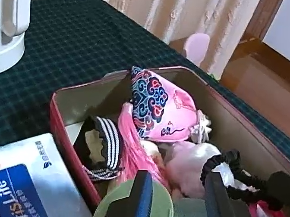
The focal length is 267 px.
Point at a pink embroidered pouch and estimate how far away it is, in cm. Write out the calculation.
Pixel: (165, 111)
Edges: (164, 143), (167, 79)
Apparent size = √((167 − 164)² + (143 − 79)²) = 64 px
True size ≈ 6.6 cm
Distance from the camera = focal length × true size ÷ apparent size = 267 × 6.6 ÷ 64 = 27.5 cm
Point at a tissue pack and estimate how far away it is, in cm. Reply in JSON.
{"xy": [20, 197], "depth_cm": 14.7}
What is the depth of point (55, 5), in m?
0.468
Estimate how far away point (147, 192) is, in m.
0.106
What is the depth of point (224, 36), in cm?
144.7
